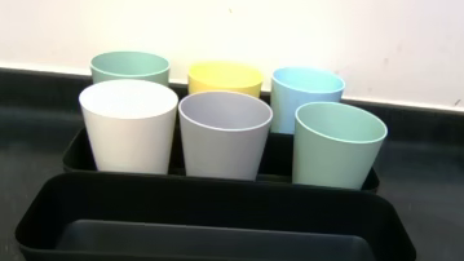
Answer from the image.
(1) Scanning the photo from its left edge to its right, does the centre come after or before the green cup located at (x=327, y=162)?
A: before B: after
Solution: A
(2) Moving the center of a region of interest from the green cup located at (x=327, y=162) over to the yellow cup located at (x=238, y=76), is the horizontal move to the right or left?
A: right B: left
Solution: B
